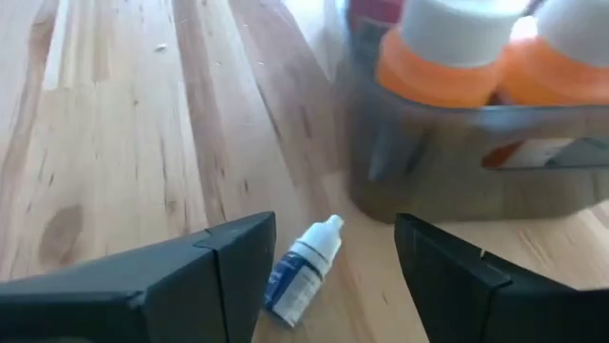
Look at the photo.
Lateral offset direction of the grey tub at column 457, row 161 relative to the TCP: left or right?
right
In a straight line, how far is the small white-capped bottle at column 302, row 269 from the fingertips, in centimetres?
2.5 centimetres
